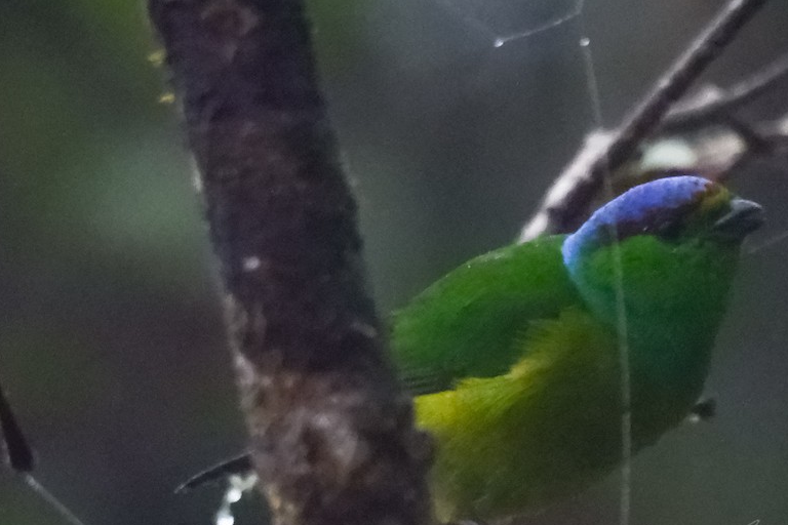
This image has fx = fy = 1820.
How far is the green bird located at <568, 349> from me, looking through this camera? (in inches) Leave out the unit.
12.0
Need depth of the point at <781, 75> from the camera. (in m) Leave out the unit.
0.288
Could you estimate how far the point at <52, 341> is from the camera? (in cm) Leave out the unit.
28.9
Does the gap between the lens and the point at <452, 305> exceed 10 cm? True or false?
true
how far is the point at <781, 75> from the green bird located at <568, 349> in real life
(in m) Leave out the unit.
0.057
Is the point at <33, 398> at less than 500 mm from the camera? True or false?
true
